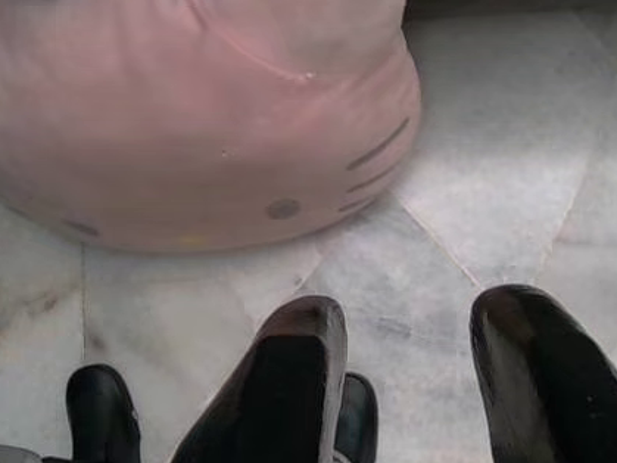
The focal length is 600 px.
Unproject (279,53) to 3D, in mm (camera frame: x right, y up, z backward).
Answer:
(-19, 118, -406)

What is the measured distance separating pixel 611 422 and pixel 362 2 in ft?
1.234

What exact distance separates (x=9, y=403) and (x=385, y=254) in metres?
0.461

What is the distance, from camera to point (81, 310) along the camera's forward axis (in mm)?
703

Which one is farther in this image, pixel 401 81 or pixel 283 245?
pixel 283 245

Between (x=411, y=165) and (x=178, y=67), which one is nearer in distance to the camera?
(x=178, y=67)

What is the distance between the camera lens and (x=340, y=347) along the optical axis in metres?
0.094

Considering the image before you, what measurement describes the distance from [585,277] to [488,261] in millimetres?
106

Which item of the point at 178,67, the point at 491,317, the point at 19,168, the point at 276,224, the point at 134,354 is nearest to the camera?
the point at 491,317

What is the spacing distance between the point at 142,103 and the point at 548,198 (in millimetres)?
437

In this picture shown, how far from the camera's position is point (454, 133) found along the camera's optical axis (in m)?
0.665

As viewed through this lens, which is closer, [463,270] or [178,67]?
[178,67]

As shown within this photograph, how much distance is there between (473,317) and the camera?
0.326ft

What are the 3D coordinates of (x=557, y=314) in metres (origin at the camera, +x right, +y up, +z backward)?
(0.035, -0.012, -0.081)

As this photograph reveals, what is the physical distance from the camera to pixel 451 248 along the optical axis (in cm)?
64.9

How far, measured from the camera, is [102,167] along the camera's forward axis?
469 mm

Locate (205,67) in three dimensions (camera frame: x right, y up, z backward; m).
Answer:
(-0.068, 0.109, -0.411)

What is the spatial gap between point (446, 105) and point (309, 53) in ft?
0.994

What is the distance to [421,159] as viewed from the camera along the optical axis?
66.6 cm

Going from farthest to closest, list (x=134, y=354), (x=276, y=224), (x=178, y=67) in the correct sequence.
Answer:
(x=134, y=354), (x=276, y=224), (x=178, y=67)

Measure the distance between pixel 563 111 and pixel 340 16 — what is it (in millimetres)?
366

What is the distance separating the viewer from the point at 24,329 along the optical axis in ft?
2.339

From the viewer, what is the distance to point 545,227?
637 millimetres
